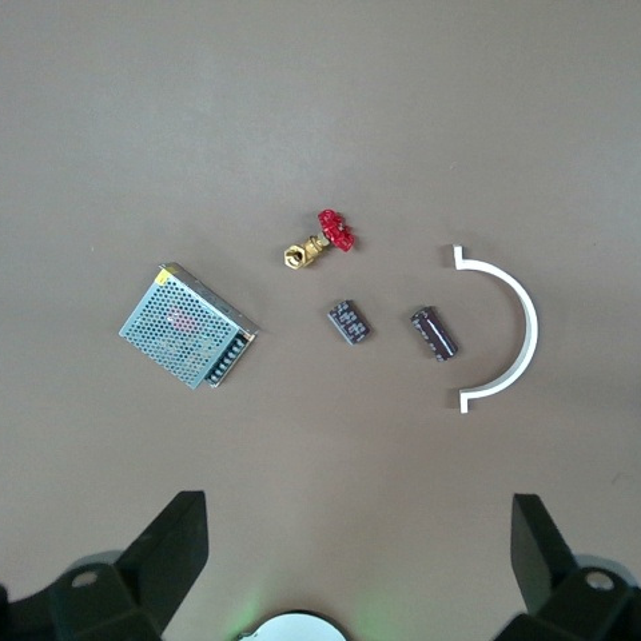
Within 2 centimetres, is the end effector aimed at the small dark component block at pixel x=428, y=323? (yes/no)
no
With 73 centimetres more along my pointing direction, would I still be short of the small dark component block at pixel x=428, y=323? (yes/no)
no
